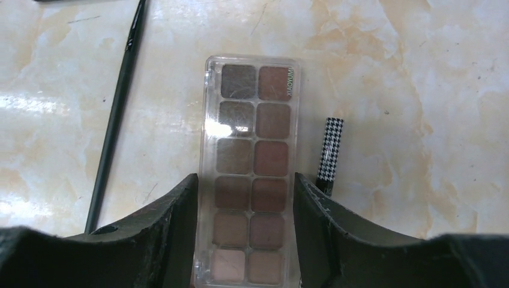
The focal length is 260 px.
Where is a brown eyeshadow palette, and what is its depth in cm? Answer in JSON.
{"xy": [251, 83], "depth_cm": 14.5}
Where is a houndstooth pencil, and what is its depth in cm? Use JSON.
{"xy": [334, 123], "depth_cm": 14.7}
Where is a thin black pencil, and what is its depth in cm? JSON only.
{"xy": [137, 27], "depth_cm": 15.0}
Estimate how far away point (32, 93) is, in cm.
15.3
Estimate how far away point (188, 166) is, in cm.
15.3
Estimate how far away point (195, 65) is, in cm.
15.1
